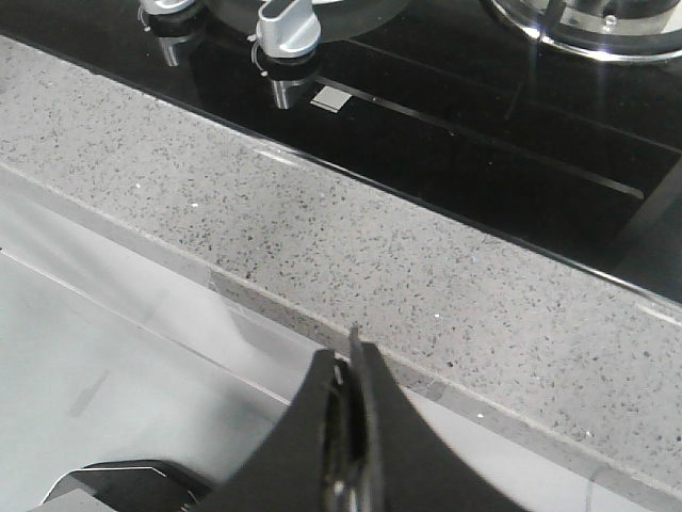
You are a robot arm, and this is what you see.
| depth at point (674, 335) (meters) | 0.255 |
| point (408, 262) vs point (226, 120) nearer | point (408, 262) |
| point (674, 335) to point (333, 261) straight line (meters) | 0.170 |
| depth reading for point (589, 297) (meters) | 0.266 |
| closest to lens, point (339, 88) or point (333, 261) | point (333, 261) |
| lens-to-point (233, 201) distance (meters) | 0.299 |
